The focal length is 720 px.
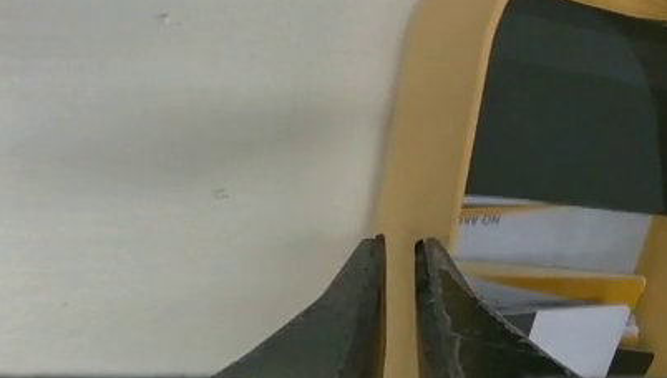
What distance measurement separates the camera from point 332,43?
7.05 inches

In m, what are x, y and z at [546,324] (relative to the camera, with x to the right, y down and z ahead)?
(0.057, 0.036, 0.188)

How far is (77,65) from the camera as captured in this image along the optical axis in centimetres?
15.9

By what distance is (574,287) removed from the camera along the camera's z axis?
202mm

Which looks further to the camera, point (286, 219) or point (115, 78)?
point (286, 219)

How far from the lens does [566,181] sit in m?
0.185

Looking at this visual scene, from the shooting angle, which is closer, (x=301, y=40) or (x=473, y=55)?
(x=473, y=55)

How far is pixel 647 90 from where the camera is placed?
0.624ft

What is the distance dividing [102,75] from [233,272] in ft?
0.185

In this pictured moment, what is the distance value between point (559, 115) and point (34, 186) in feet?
0.413

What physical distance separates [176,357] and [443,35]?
0.102 metres

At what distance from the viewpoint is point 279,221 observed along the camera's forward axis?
7.27 inches

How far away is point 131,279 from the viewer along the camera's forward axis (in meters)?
0.174

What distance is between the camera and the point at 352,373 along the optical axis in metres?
0.081

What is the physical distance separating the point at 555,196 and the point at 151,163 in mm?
101

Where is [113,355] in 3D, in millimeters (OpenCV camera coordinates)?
(-51, 39, 177)

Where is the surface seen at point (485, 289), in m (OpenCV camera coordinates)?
(0.041, 0.027, 0.191)

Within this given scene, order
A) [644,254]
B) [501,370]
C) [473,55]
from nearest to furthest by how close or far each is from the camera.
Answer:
[501,370] < [473,55] < [644,254]

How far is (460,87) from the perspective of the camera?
15.2 cm

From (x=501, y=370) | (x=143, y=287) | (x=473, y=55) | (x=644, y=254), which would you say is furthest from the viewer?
(x=644, y=254)

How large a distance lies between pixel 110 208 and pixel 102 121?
20 mm

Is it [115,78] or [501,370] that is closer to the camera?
[501,370]

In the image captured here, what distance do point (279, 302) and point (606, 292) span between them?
0.096 metres
